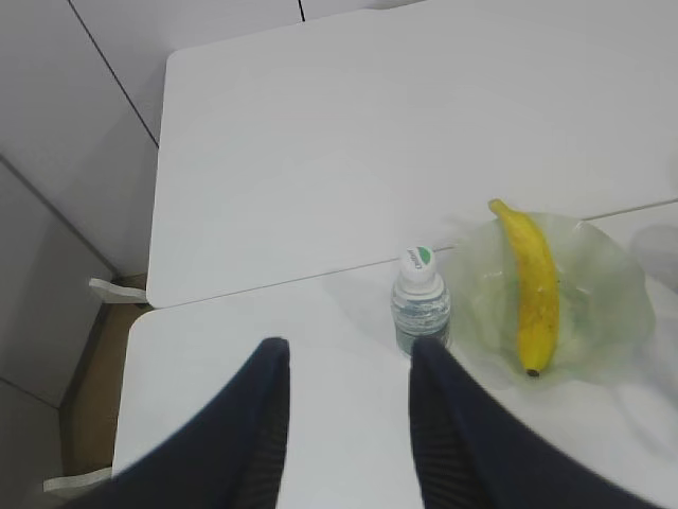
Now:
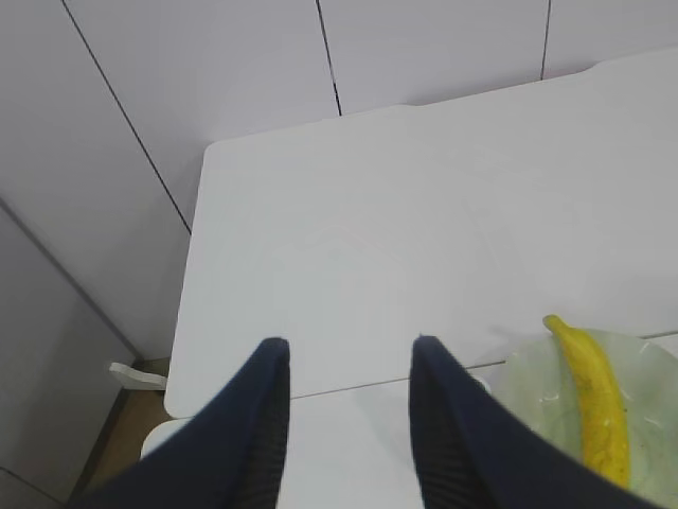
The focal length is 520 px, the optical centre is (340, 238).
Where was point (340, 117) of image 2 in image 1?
[303, 22]
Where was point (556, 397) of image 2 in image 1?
[500, 272]
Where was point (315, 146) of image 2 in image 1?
[279, 54]
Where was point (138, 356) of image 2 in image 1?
[116, 273]
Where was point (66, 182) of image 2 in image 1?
[27, 96]
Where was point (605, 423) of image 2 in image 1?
[538, 290]
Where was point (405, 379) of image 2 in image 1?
[367, 265]
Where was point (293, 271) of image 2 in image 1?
[262, 176]
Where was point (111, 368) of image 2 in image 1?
[91, 283]
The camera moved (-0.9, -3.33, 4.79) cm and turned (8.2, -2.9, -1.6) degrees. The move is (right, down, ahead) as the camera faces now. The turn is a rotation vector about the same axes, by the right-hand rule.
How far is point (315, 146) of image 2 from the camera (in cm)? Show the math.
In image 1: (279, 54)
Lens distortion: small
Without the rotation = (279, 54) rotated by (-8.2, 2.9, 1.6) degrees = (311, 134)
Disparity in y = 134 - 146 = -12 px
Pixels from centre = 134 - 238 = -104 px
Depth = (focal length * move down - pixels from centre * move ahead) / disparity = (520 * (-3.33) - (-104) * 4.79) / (-12) = (-1731.6 - (-498.16)) / (-12) = -1233.44 / (-12) = 102.8 cm
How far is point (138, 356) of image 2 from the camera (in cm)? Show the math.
In image 1: (116, 273)
Lens distortion: small
Without the rotation = (116, 273) rotated by (-8.2, 2.9, 1.6) degrees = (141, 342)
Disparity in y = 342 - 356 = -14 px
Pixels from centre = 342 - 238 = 104 px
Depth = (focal length * move down - pixels from centre * move ahead) / disparity = (520 * (-3.33) - 104 * 4.79) / (-14) = (-1731.6 - 498.16) / (-14) = -2229.76 / (-14) = 159.3 cm
